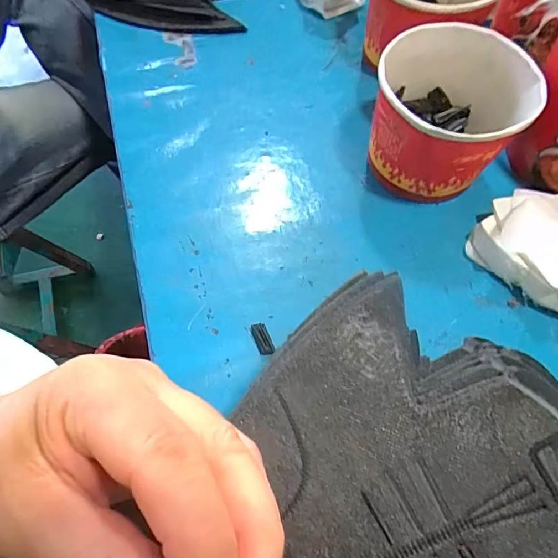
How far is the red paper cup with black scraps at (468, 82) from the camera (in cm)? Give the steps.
Edge pixels: (448, 22), (448, 200)
Physical size ≈ 14.6 cm
Size in the image = 200 − 22 = 178 px
Focal length ≈ 440 px
Depth = focal length × physical size / size in the image = 440 × 14.6 / 178 = 36.1 cm
